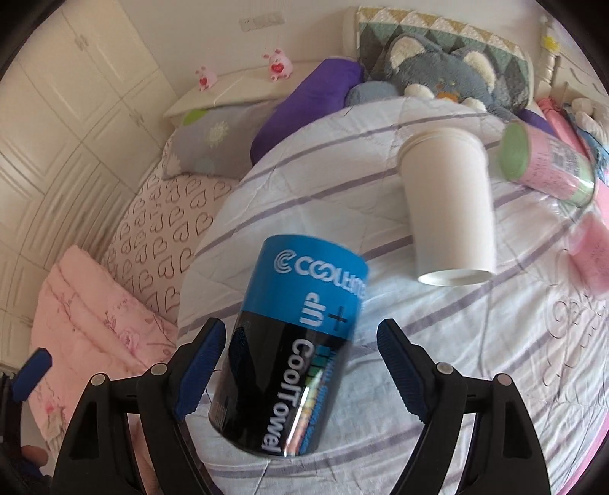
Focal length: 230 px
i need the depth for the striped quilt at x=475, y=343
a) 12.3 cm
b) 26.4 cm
a
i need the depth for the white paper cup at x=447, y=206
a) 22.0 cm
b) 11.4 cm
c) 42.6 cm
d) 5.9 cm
b
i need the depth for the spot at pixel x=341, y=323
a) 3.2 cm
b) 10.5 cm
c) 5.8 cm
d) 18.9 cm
b
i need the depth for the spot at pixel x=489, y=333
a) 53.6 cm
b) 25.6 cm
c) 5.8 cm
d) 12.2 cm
d
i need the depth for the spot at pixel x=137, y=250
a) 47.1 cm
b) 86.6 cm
b
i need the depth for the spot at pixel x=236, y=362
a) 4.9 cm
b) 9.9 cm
b
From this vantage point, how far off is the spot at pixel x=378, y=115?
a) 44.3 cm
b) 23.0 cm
b
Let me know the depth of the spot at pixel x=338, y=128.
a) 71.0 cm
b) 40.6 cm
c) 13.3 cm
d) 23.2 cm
d
